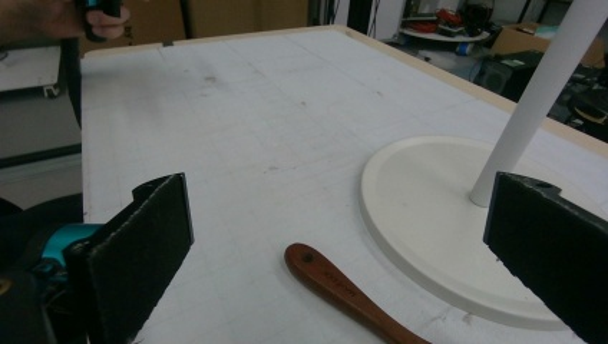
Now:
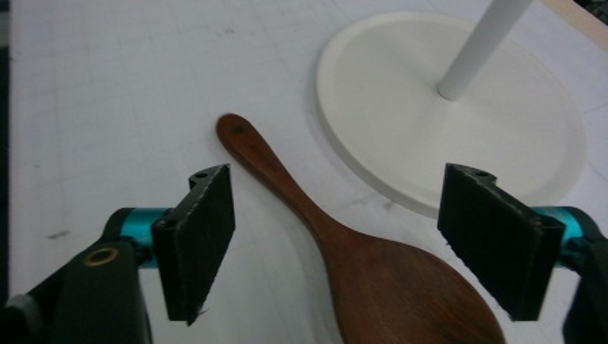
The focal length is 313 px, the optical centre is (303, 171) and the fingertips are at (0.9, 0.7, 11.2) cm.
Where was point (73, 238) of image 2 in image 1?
out of view
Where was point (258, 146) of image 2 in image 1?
[332, 273]
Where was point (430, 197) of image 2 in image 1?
[507, 303]
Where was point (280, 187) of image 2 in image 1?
[363, 311]
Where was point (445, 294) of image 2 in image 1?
out of view
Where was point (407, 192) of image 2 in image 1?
[482, 301]
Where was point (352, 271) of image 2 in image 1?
out of view
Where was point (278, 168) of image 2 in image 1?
[356, 292]
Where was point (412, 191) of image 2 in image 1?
[486, 299]
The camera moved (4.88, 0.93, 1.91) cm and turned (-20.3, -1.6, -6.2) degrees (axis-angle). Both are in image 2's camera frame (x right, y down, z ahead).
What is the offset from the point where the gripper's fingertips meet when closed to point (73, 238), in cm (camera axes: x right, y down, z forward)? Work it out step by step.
Same point in image 1: out of view, so can't triangulate
Estimated depth ≈ 16.8 cm
Right of the camera ≈ -12.5 cm
Down from the camera ≈ 3.7 cm
From the fingertips = (right, down, depth) - fingertips = (-12.5, 3.7, 16.8) - (0.9, 0.7, 11.2) = (-13.4, 3.0, 5.6) cm
If I closed now, would that point be between the fingertips? no
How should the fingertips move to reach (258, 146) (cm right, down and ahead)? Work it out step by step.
Same point in image 1: (332, 273)
Lens distortion: small
Without the rotation = (332, 273) rotated by (20.3, 1.6, 6.2) degrees = (334, 162)
Parallax in x = 334 - 258 = 76 px
Pixels from centre = 334 - 303 = 31 px
Depth = (focal length * move right - pixels from centre * move ahead) / parallax = (313 * 4.88 - 31 * 1.91) / 76 = (1527.44 - 59.21) / 76 = 1468.23 / 76 = 19.3 cm
Right of the camera = (x - centre x) * depth / focal length = (258 - 303) * 19.3 / 313 = -2.8 cm
Down from the camera = (y - centre y) * depth / focal length = (146 - 171) * 19.3 / 313 = -1.5 cm
From the fingertips = (right, down, depth) - fingertips = (-2.8, -1.5, 19.3) - (0.9, 0.7, 11.2) = (-3.7, -2.2, 8.1) cm
If I closed now, would that point be between the fingertips? no
